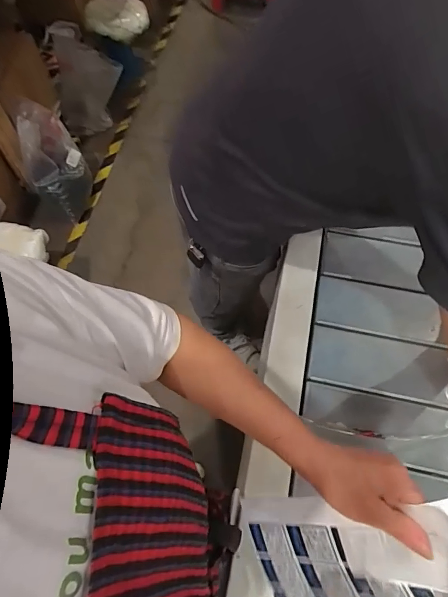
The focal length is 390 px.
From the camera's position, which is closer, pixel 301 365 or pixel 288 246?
pixel 301 365

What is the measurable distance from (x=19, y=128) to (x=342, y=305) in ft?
4.54

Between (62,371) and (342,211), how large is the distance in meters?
0.33

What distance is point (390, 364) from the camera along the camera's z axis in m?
0.65

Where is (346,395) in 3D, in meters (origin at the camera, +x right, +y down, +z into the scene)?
(0.196, 0.155, 0.628)

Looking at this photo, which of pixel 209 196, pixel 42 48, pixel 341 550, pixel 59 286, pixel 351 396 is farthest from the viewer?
pixel 42 48

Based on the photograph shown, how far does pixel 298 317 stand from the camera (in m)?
0.69

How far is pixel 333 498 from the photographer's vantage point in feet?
1.08

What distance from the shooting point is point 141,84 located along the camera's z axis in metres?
2.04

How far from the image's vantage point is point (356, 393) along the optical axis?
2.067 ft

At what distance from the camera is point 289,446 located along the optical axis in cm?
34.6

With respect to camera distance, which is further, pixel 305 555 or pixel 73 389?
pixel 305 555

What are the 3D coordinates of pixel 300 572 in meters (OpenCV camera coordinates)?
(0.079, 0.285, 0.410)

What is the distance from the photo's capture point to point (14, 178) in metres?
1.54

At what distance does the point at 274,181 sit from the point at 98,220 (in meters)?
1.81

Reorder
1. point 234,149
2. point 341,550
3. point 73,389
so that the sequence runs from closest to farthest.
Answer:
point 73,389 < point 341,550 < point 234,149

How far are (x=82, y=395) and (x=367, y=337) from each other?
0.54 meters

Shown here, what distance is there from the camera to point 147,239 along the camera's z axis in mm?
2094

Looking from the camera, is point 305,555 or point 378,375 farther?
point 378,375

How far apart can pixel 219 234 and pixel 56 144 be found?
126.2 centimetres

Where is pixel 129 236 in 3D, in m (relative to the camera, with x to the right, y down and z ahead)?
(-0.505, -0.330, 2.110)

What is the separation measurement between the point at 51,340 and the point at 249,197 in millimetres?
339

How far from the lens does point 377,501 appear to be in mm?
321
